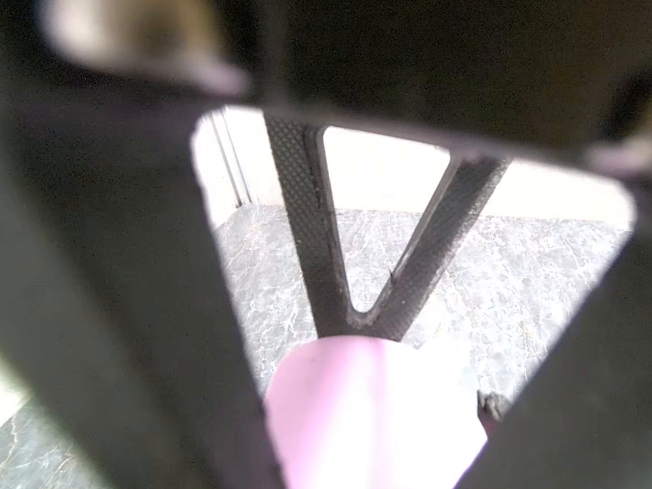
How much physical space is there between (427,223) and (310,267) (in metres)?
0.032

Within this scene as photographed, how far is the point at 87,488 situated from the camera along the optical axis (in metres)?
0.388

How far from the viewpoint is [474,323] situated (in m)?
0.415

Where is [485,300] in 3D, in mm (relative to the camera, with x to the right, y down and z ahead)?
(190, 61, 436)

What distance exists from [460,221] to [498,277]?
41.6 cm

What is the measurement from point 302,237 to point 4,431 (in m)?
0.517

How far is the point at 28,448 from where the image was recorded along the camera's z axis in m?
0.438

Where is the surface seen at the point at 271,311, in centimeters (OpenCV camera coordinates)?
(-6.4, 7.7, 51.4)

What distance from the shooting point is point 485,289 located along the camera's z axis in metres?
0.449

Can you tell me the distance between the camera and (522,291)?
43.2cm

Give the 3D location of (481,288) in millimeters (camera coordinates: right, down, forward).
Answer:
(193, 50, 453)

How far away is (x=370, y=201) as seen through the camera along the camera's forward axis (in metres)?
0.712

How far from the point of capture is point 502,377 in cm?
35.8

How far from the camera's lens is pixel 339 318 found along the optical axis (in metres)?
0.105

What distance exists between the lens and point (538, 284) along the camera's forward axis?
434 millimetres
